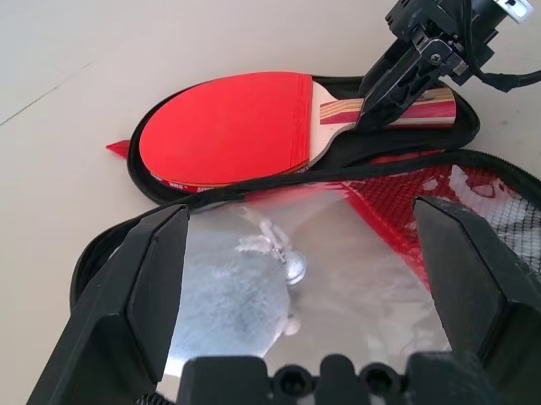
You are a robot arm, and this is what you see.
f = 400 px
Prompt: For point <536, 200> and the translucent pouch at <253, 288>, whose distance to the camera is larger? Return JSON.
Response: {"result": "point <536, 200>"}

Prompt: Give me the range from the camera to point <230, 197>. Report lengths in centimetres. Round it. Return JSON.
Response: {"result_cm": 27}

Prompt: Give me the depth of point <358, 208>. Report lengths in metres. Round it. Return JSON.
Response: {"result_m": 0.25}

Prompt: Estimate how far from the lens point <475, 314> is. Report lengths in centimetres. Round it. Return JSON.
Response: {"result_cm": 8}

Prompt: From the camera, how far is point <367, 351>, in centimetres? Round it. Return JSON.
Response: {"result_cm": 20}

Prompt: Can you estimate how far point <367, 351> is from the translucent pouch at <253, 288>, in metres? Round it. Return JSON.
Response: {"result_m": 0.07}

